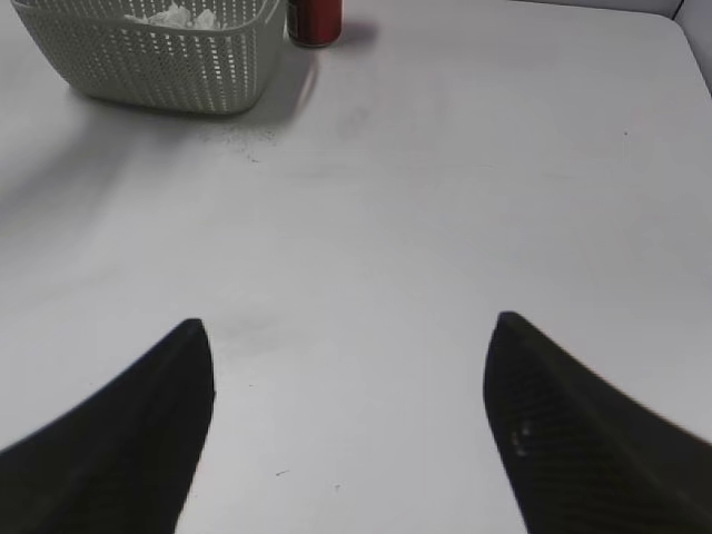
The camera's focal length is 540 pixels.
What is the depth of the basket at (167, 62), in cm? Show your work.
Physical size ~ 18.1 cm
Edges: (46, 57), (275, 57)
Size in pixels = 275 - 46 = 229 px
Depth = focal length * physical size / size in pixels = 540 * 18.1 / 229 = 42.7 cm
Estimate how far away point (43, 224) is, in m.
0.397
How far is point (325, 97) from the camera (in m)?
0.475
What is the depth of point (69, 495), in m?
0.062
